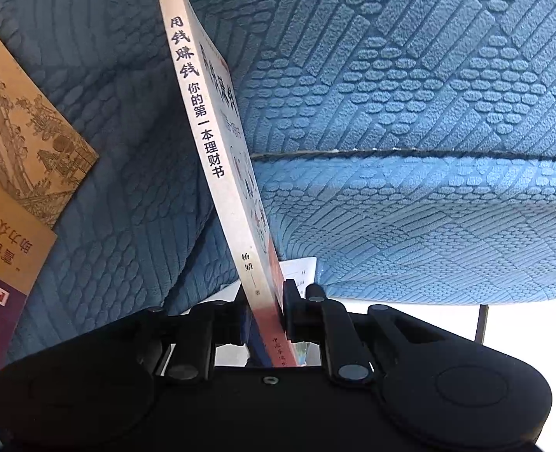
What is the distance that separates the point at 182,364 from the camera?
64 mm

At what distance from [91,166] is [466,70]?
250 mm

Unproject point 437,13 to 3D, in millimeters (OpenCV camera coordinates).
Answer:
(105, -138, 132)

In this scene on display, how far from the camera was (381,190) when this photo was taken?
241 millimetres

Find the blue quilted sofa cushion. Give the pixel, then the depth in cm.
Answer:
(408, 128), 20.7 cm

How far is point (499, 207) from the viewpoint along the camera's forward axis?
0.716ft

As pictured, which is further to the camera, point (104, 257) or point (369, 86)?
point (369, 86)

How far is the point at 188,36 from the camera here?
0.09 meters

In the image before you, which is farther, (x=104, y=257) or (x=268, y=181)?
(x=268, y=181)

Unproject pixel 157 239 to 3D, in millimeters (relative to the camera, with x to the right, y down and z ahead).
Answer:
(-80, 9, 183)

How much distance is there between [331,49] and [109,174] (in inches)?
6.62

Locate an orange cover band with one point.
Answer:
(209, 159)

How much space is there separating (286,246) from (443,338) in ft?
0.96

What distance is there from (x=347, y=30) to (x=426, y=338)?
18.9 centimetres

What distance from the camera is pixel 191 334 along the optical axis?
0.261 ft

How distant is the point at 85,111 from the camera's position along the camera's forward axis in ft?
0.41

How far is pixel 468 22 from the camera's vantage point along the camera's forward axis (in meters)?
0.13

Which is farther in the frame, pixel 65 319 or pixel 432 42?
pixel 432 42

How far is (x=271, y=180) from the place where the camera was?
0.28 meters
